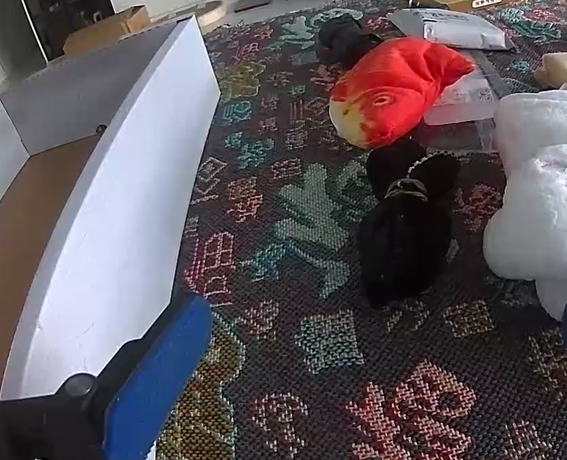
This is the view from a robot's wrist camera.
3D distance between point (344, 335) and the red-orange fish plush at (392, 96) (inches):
5.9
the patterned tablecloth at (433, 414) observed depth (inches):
6.9
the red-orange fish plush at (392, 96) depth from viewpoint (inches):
9.7
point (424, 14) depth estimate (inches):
14.6
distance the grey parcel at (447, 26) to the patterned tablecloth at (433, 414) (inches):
13.9
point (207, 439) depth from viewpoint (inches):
7.9
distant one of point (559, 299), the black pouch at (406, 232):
black pouch at (406, 232)
